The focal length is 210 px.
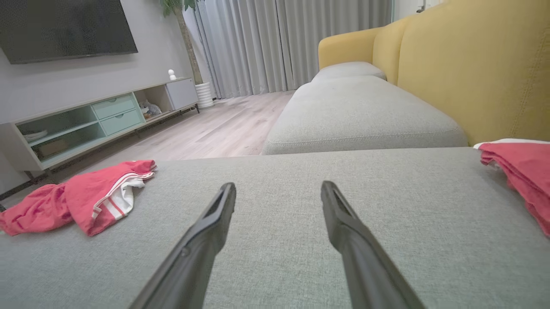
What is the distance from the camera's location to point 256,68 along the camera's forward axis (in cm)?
359.1

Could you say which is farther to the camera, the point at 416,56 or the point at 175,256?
the point at 416,56

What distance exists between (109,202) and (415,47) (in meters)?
1.326

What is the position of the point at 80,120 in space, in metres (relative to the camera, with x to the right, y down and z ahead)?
(-1.727, -0.455, 1.817)

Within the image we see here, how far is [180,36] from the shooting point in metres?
3.122

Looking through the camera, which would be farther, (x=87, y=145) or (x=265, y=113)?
(x=265, y=113)

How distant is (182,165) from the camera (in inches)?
18.71

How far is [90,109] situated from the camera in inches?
68.34

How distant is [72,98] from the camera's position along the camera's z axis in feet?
6.193

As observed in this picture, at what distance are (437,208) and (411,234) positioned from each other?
55mm

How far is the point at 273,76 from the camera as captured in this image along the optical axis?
11.720 ft

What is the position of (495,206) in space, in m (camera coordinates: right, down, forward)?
(0.238, 0.037, 0.219)

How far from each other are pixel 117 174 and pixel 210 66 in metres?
3.981

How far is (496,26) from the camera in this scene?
44.2cm

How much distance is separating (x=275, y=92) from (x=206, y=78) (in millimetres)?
1233

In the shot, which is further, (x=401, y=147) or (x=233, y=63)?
(x=233, y=63)

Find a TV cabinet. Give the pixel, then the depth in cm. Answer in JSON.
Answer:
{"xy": [94, 120], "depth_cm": 178.7}

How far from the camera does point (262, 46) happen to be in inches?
133.75

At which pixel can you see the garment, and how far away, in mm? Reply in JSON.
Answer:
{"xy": [82, 195], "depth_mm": 335}
